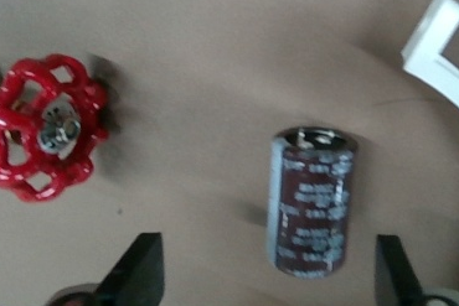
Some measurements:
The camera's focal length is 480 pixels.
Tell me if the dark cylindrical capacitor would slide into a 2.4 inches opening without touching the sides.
yes
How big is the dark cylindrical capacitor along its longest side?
around 2.1 inches
